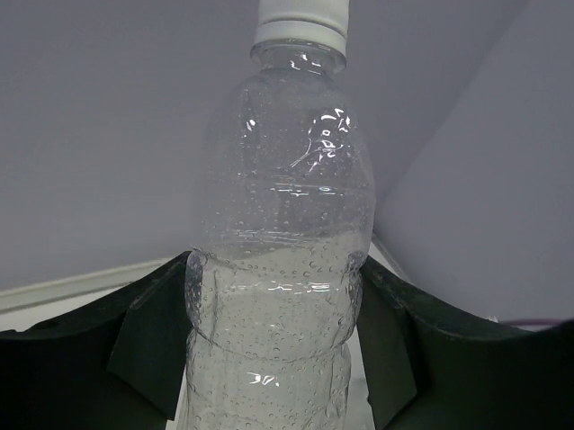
Compute the depth difference, point (394, 191) minus point (269, 151). Report lengths in centimeters.
Answer: 78.3
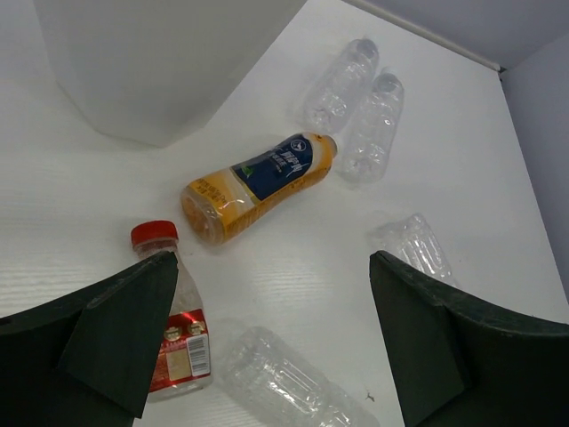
Compute the depth difference, the white table at (89, 222) minus point (196, 45). Report lengths in centimeters.
Answer: 9.7
